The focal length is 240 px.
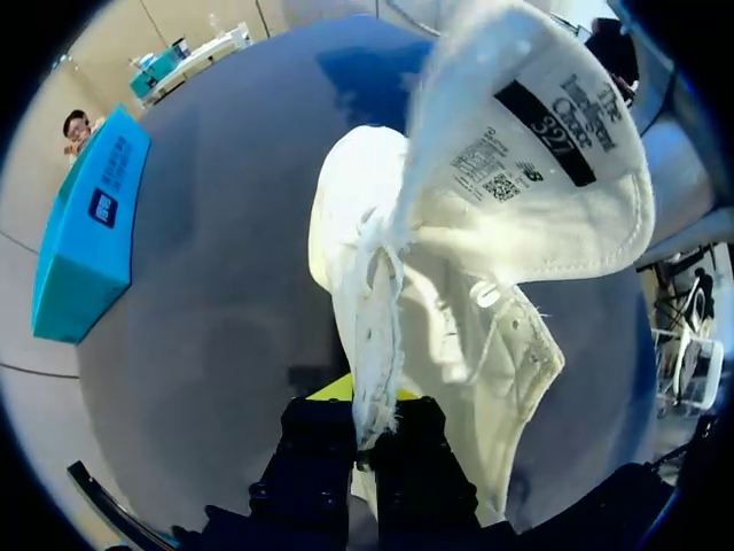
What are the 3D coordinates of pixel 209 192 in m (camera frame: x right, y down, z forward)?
(-0.188, -0.108, 0.236)

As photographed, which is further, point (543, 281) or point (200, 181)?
point (200, 181)

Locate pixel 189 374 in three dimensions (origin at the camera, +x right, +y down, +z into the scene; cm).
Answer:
(-17.7, 9.5, 18.5)

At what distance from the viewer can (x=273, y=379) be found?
18.1 centimetres

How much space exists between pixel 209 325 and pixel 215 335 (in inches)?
0.49

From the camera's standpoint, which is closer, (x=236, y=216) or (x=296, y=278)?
(x=296, y=278)

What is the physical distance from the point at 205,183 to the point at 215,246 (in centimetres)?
10.2

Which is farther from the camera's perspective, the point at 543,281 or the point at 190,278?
the point at 190,278

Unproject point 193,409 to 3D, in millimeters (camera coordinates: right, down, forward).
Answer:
(-175, 131, 176)

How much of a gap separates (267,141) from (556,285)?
0.359 metres

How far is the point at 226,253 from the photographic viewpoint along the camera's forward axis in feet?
0.698

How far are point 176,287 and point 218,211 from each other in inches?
3.84

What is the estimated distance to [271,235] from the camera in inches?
8.38

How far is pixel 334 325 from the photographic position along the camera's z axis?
18.9 cm

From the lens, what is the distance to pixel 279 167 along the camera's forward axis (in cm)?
23.4

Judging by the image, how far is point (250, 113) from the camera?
0.890 ft

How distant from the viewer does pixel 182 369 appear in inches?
7.35

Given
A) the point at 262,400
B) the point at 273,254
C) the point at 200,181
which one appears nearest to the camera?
the point at 262,400

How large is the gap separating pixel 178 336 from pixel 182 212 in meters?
0.152

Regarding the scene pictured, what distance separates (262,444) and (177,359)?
4.94 inches

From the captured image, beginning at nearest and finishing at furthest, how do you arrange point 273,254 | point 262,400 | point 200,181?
point 262,400 → point 273,254 → point 200,181

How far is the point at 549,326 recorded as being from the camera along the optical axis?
17.3 centimetres

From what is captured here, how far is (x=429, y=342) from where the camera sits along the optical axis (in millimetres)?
160
